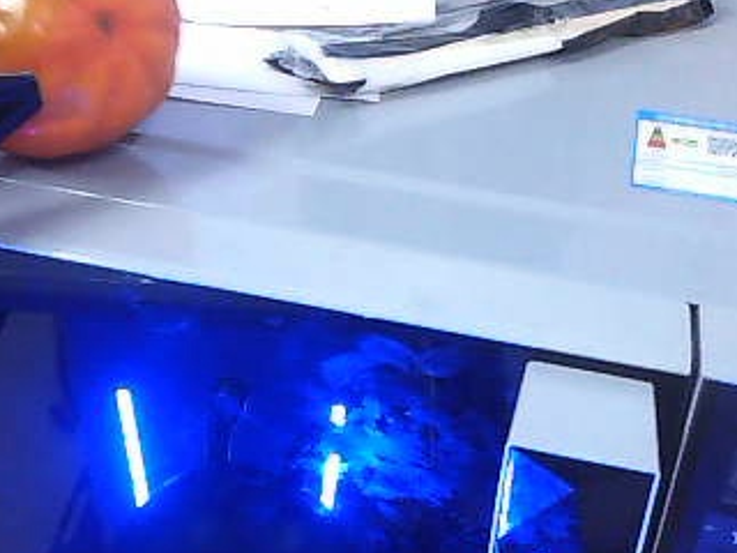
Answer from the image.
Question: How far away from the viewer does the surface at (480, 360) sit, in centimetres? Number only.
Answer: 27.6

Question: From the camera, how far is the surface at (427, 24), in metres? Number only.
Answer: 0.430

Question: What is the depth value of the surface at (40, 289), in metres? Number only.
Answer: 0.298

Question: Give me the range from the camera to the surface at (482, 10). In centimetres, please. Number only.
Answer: 45.3

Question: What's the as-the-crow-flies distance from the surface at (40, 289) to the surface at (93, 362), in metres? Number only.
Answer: 0.026

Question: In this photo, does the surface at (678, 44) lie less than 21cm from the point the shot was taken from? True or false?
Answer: False.

